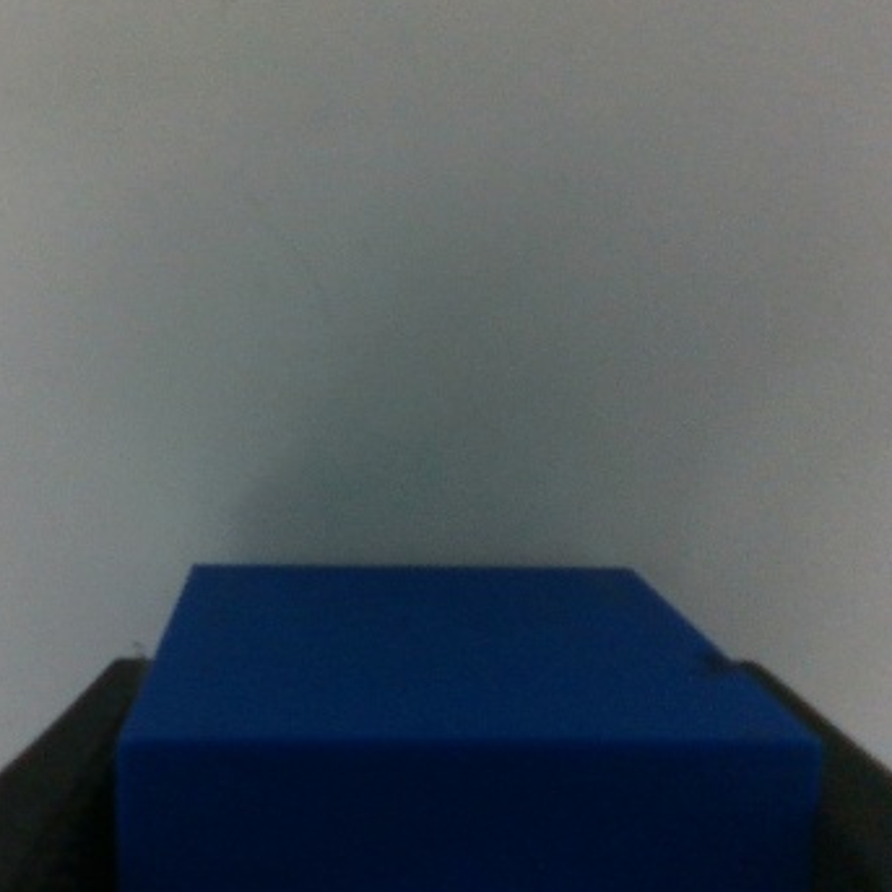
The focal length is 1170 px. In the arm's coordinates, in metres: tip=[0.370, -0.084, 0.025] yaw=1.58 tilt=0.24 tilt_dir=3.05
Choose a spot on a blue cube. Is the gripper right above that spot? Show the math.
Blue cube: pixel (461, 737)
Where the gripper would land: (430, 760)
Gap right in the picture ~ 0.001 m
Gap up in the picture ~ 0.010 m
Picture right, in the arm's axes = (cos(yaw), sin(yaw)) = (cos(1.58), sin(1.58)) = (-0.009, 1.000)
Picture up, in the arm's axes = (-sin(yaw), cos(yaw)) = (-1.000, -0.009)
Move = gap right * picture right + gap up * picture up = 0.001 * (-0.009, 1.000) + 0.010 * (-1.000, -0.009) = (-0.010, 0.001) m
Goal = tip + move = (0.370, -0.084) + (-0.010, 0.001) = (0.360, -0.083) m
Distance to move = sqrt((-0.010)**2 + 0.001**2) = 0.010 m
Lined up (within 0.02 m)? 0.010 < 0.02, so yes
